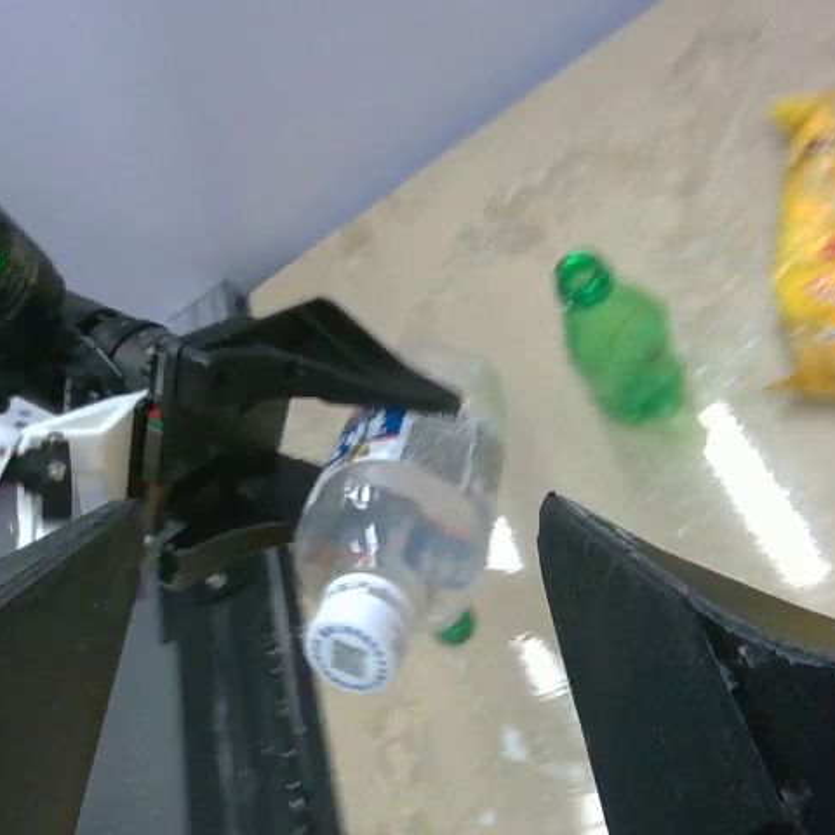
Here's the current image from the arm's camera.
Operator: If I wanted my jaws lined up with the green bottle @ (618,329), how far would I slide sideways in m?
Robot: right: 0.158
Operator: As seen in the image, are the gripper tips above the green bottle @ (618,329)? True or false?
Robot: false
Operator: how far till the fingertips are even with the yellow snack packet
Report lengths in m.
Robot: 0.276
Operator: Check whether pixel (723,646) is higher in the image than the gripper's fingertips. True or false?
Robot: false
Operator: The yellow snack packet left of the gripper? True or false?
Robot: false
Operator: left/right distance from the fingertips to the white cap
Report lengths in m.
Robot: right: 0.005
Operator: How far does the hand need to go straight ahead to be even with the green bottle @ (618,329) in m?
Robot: 0.211
